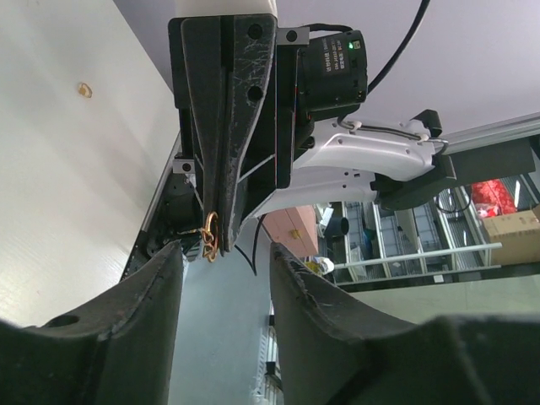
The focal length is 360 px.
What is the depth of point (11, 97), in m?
0.410
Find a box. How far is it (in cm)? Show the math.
Location: (516, 229)
Edges: (516, 212), (528, 262)
Apparent size = sqrt((528 - 516)^2 + (262 - 212)^2) = 51 px
Real size: about 51.3 cm
Distance = focal length * real size / apparent size = 360 * 51.3 / 51 = 362.1 cm
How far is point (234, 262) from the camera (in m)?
0.839
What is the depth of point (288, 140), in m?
0.223
